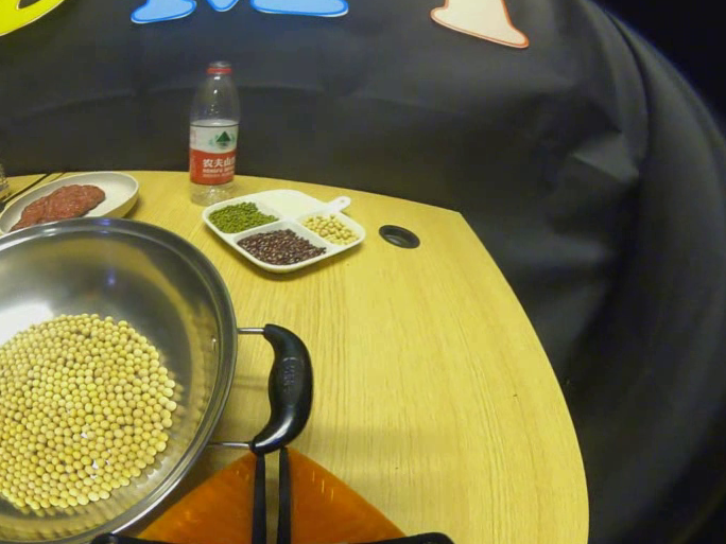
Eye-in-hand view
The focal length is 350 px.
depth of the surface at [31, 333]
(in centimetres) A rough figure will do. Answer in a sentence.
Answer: It's about 16 cm away.
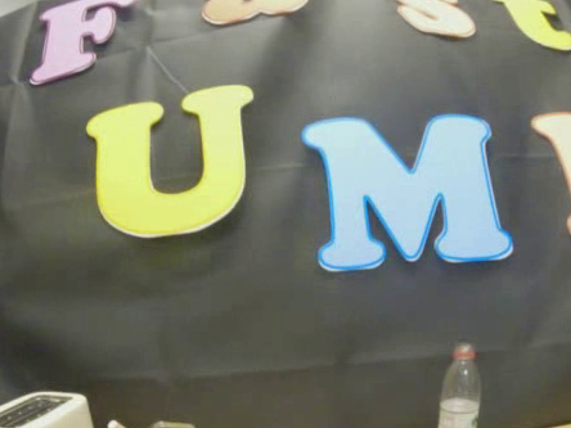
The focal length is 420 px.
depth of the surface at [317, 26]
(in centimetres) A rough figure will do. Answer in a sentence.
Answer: It's about 84 cm away.
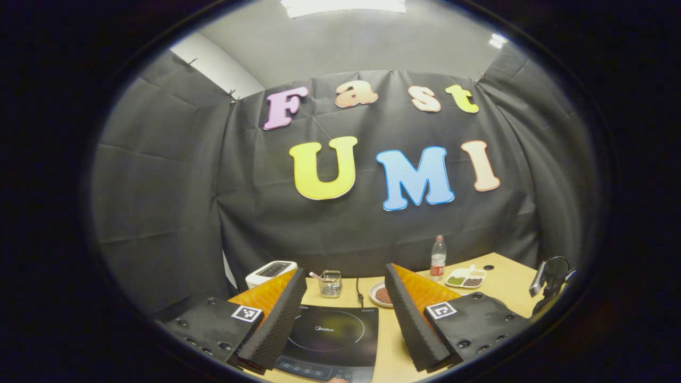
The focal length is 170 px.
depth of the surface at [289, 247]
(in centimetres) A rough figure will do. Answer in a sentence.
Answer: It's about 81 cm away.
